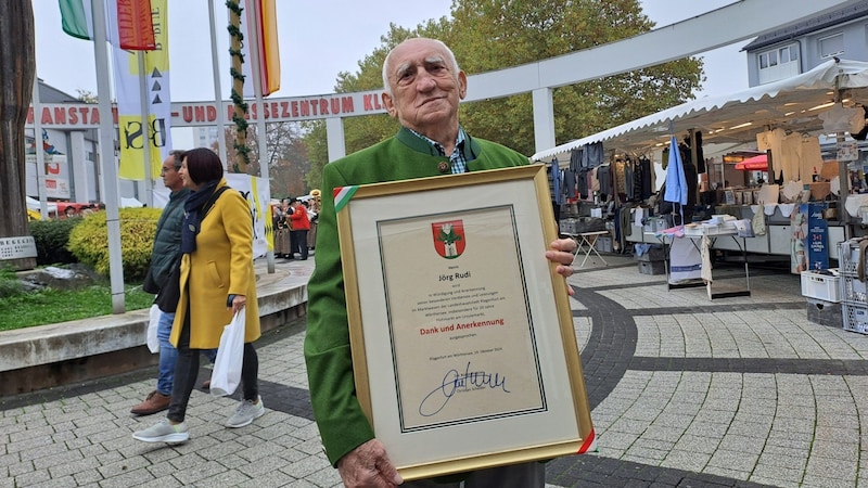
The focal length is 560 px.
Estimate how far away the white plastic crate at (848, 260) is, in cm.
554.3
